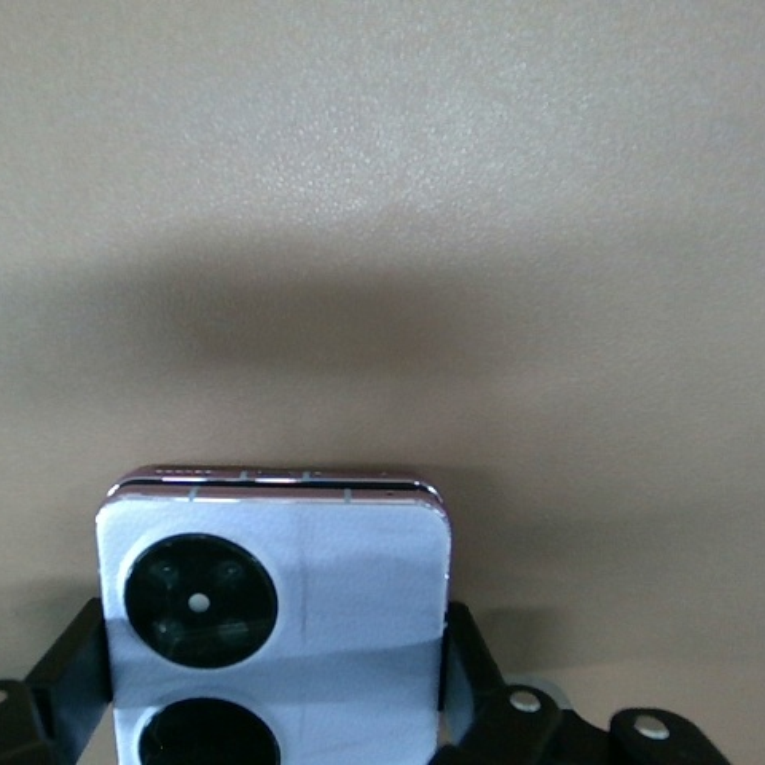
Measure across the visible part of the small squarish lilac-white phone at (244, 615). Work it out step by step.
True size ≈ 7.2 cm
Edge pixels: (105, 615), (443, 615)
Size in the image = 443 - 105 = 338 px
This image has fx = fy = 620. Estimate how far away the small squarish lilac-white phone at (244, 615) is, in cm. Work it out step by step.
Distance = focal length × true size / size in the image = 620 × 7.2 / 338 = 13.2 cm
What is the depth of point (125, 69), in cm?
12.1
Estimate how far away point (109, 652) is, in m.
0.140
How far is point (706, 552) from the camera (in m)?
0.138
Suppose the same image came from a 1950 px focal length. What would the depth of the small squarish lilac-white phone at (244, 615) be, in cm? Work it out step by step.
Distance = focal length × true size / size in the image = 1950 × 7.2 / 338 = 41.5 cm
